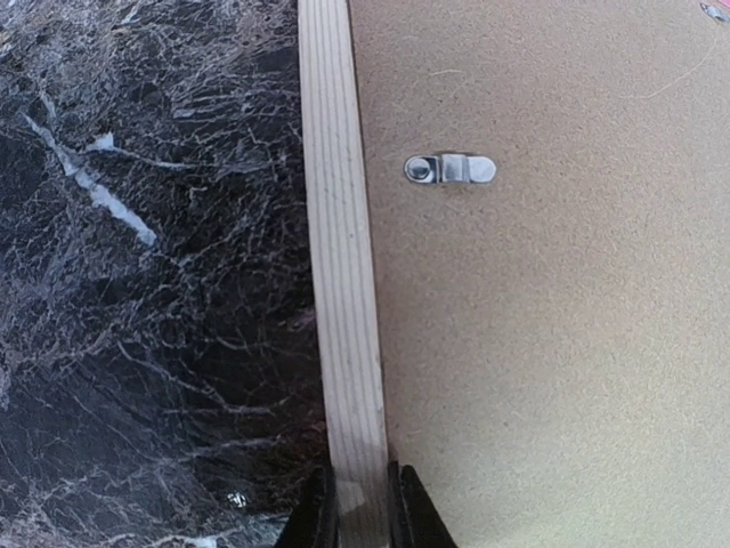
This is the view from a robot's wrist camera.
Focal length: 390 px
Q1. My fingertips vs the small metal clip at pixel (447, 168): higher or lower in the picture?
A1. Lower.

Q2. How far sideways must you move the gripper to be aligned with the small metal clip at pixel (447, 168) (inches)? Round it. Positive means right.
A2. 1

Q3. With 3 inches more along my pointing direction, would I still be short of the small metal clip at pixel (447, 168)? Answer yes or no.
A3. No.

